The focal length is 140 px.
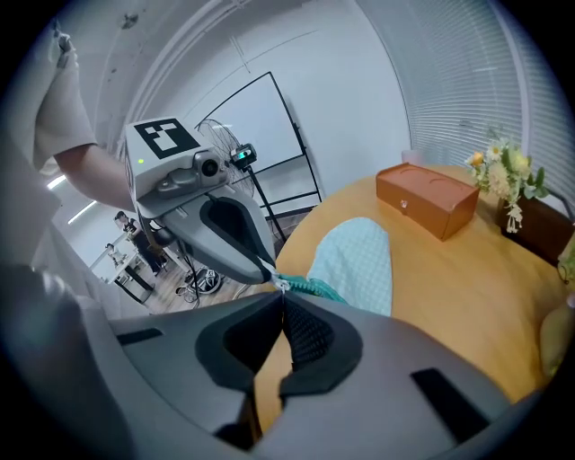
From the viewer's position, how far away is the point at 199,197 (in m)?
0.121

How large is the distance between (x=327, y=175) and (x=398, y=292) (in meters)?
1.708

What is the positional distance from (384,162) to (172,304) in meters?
3.467

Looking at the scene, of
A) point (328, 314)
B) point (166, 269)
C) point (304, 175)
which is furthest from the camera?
point (166, 269)

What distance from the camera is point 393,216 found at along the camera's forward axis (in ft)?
0.988

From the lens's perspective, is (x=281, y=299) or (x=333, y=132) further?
(x=333, y=132)

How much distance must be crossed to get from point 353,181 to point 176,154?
6.059ft

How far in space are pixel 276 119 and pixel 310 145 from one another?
508 mm

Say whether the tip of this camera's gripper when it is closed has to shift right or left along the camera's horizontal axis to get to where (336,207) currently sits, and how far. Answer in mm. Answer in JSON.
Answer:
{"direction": "right", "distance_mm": 181}

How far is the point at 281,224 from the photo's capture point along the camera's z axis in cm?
217.9

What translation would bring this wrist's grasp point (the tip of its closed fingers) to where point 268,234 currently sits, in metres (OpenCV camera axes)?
(-0.011, -0.046, 0.033)

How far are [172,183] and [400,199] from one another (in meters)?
0.440

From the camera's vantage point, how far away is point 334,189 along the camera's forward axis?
1.730 metres

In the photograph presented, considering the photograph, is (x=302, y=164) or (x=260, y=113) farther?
(x=302, y=164)

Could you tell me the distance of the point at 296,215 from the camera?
87.61 inches

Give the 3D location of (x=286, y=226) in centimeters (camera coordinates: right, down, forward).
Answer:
(0.3, -1.3, 206.1)

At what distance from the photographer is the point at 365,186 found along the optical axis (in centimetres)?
48.1

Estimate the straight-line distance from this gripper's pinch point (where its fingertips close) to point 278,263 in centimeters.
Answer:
24.0

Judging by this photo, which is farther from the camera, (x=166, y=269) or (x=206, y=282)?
(x=166, y=269)

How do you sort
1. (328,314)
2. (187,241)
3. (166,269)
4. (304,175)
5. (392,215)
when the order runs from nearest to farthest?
(328,314) → (187,241) → (392,215) → (304,175) → (166,269)

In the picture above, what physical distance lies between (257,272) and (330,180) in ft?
5.918

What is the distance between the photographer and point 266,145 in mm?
1400

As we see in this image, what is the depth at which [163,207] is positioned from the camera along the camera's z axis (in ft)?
0.303

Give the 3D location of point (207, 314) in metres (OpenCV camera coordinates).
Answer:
(-0.043, 0.047, 0.060)

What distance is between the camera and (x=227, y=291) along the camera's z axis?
4.459 feet

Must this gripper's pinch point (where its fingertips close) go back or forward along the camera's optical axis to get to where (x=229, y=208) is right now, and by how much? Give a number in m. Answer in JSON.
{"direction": "forward", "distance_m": 0.034}

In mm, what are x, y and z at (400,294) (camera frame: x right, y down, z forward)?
(185, 108, 169)
